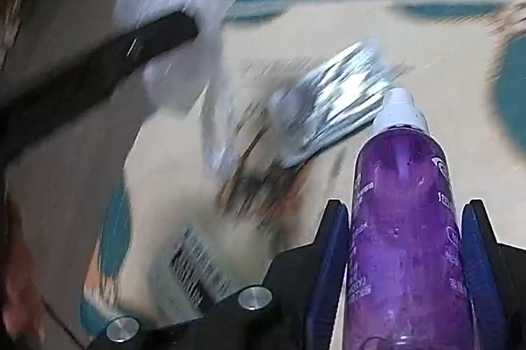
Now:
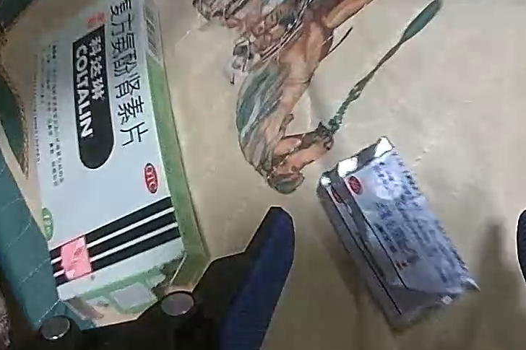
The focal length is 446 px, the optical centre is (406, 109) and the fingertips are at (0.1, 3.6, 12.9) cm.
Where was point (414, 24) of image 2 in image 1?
[332, 171]
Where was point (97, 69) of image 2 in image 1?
[190, 269]
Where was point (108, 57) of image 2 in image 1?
[193, 260]
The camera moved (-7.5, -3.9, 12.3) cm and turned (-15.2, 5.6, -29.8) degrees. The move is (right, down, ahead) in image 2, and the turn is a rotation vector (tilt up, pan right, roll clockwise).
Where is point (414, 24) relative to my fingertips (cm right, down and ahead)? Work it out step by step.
Same point in image 1: (332, 171)
Lens distortion: small
With the camera's turn undone = (332, 171) rotated by (15.2, -5.6, 29.8) degrees = (296, -1)
Shift in x = 296 − 414 = -118 px
Pixels from centre = 296 − 406 = -110 px
Depth = (focal length × move right − pixels from centre × move ahead) ÷ shift = (446 × (-7.5) − (-110) × 12.3) ÷ (-118) = (-3345 − (-1353)) ÷ (-118) = -1992 ÷ (-118) = 16.9 cm
Right of the camera = (x − centre x) × depth ÷ focal length = (414 − 406) × 16.9 ÷ 446 = 0.3 cm
Down from the camera = (y − centre y) × depth ÷ focal length = (24 − 109) × 16.9 ÷ 446 = -3.2 cm
Offset = (right, down, depth) − fingertips = (0.3, -3.2, 16.9) − (0.1, 3.6, 12.9) = (0.2, -6.8, 4.0) cm
Between the fingers? no
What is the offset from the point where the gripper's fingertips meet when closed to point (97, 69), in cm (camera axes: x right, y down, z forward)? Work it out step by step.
Same point in image 1: (190, 269)
Lens distortion: too large to triangulate
Depth by eye ≈ 15.1 cm
Right of the camera ≈ -12.7 cm
Down from the camera ≈ -1.6 cm
Offset = (right, down, depth) − fingertips = (-12.7, -1.6, 15.1) − (0.1, 3.6, 12.9) = (-12.8, -5.2, 2.2) cm
Between the fingers? no
